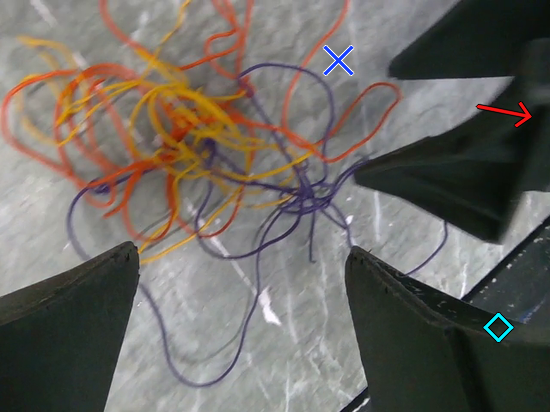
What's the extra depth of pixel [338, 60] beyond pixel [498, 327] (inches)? Pixel [338, 60] sits deeper in the scene than pixel [498, 327], by 6.8 in.
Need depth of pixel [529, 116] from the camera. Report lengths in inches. The distance from the camera to pixel [529, 116] comes out to 4.8 in.
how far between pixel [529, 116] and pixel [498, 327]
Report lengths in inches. distance from pixel [529, 116] to pixel [498, 327] is roughly 3.2 in
